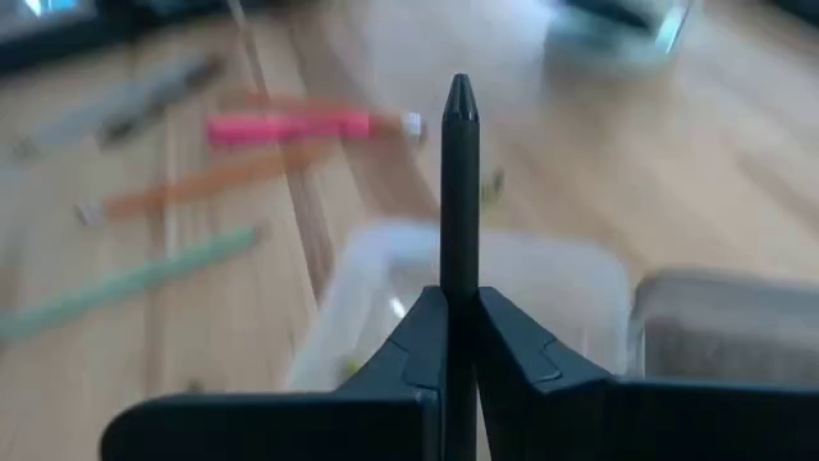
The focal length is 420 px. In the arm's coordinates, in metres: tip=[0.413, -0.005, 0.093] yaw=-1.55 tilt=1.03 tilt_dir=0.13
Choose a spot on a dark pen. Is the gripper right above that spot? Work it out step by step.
Dark pen: pixel (457, 192)
Spot straight below the gripper: (453, 302)
Error right in the picture ≈ 0.004 m
Error up in the picture ≈ 0.014 m
Picture right, in the arm's axes = (cos(yaw), sin(yaw)) = (cos(-1.55), sin(-1.55)) = (0.021, -1.000)
Picture up, in the arm's axes = (-sin(yaw), cos(yaw)) = (1.000, 0.021)
Move = error right × picture right + error up × picture up = 0.004 × (0.021, -1.000) + 0.014 × (1.000, 0.021) = (0.014, -0.004) m
Goal = tip + move = (0.413, -0.005) + (0.014, -0.004) = (0.427, -0.009) m
Distance to move = √(0.014² + (-0.004)²) = 0.015 m
Lined up (within 0.02 m)? 0.015 < 0.02, so yes
